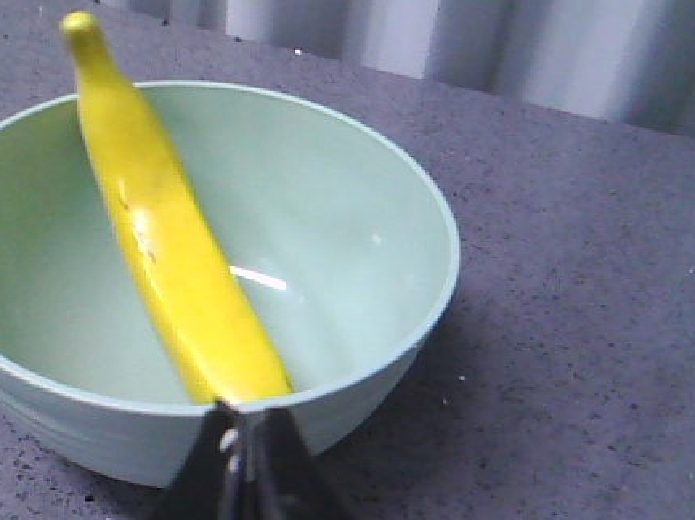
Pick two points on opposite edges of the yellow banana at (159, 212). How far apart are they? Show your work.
True size: about 3.7 cm
Opposite edges: (116, 234), (193, 196)
Apparent size = sqrt((193 - 116)^2 + (234 - 196)^2) = 86 px
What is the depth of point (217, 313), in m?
0.302
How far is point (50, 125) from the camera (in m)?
0.342
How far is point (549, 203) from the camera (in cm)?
48.4
